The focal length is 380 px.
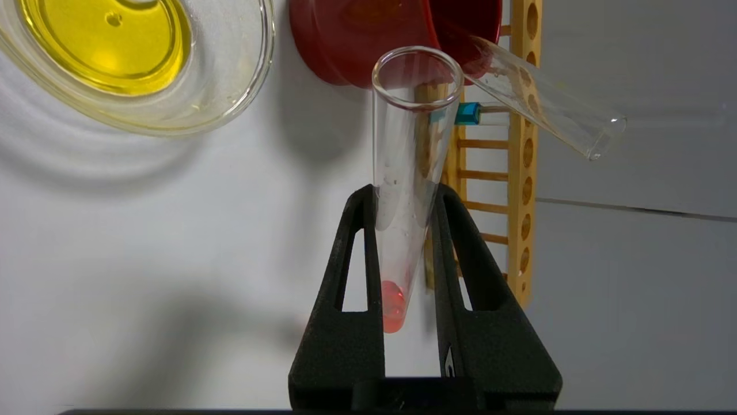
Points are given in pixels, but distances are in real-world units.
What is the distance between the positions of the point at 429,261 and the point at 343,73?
0.20 metres

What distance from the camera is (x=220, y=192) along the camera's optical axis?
18.4 centimetres

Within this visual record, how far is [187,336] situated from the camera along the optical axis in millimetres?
180

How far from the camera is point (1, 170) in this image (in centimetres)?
12.2

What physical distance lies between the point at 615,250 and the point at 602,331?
117mm

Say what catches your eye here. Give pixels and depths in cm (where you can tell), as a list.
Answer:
- little red liquid [392,305]
- container [241,80]
- dark red cup [357,40]: 17.7 cm

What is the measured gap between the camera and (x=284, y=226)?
0.718 feet

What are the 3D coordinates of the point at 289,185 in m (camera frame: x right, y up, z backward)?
(-0.047, 0.015, -0.217)

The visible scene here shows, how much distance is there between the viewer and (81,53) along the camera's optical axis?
0.442 feet

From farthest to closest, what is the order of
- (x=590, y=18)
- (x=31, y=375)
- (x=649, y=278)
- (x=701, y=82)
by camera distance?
(x=649, y=278), (x=590, y=18), (x=701, y=82), (x=31, y=375)

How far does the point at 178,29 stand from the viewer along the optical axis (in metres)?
0.16

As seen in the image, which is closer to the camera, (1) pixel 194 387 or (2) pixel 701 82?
(1) pixel 194 387

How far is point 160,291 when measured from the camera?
167mm

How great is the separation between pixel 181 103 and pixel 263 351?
5.57 inches

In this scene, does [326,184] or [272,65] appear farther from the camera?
[326,184]

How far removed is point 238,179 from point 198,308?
66 mm

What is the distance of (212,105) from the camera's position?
0.574ft

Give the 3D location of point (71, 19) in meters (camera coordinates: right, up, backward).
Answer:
(-0.106, 0.068, -0.132)
